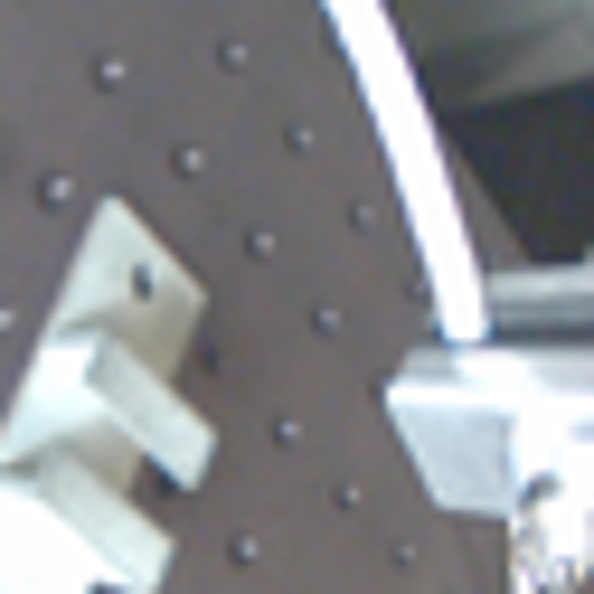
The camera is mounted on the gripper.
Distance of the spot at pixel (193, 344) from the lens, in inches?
8.9 inches

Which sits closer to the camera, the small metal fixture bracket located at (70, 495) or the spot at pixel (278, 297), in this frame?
the small metal fixture bracket located at (70, 495)

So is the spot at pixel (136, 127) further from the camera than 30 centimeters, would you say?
no

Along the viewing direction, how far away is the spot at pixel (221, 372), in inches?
9.1 inches

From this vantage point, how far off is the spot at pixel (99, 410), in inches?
7.2 inches

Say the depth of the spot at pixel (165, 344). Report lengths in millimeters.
216 millimeters

